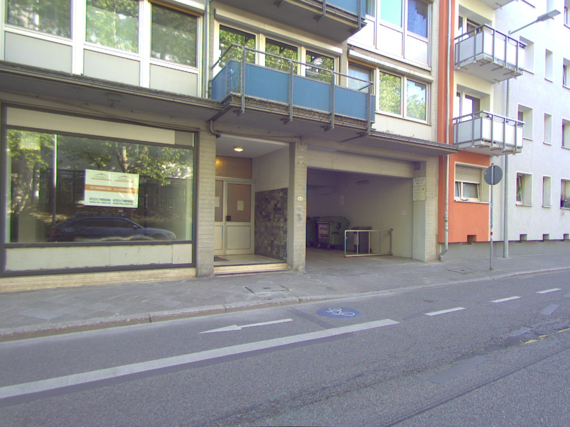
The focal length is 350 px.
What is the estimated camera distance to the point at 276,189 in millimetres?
10167

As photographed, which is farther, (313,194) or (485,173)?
(313,194)

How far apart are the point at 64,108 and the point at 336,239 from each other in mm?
11104

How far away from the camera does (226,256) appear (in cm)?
1105

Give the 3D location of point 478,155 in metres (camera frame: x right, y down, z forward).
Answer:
(7.35, -2.12, 13.19)

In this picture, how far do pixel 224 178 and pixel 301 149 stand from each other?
9.44ft

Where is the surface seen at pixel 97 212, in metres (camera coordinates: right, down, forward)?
(-10.33, -0.05, 19.62)

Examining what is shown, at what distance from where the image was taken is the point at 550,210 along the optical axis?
52.4 feet

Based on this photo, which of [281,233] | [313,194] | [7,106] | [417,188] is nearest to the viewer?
[7,106]

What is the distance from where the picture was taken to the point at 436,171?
12.3m

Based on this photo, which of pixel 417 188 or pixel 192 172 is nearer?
pixel 192 172

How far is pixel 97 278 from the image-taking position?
23.9 ft

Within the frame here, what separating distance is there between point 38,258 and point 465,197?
1351 centimetres

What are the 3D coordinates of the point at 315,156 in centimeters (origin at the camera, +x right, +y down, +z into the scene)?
(92, -164, 1046)

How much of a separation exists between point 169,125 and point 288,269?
14.7ft

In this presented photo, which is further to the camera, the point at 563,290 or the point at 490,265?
the point at 490,265

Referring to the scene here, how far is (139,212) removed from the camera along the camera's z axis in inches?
689

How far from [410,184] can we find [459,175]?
213cm

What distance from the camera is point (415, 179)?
12.3 metres

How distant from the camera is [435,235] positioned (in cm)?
1225

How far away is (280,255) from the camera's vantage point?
9.90 metres

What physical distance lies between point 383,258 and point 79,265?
8.66 meters

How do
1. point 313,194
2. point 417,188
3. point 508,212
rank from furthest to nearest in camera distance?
point 313,194 → point 508,212 → point 417,188
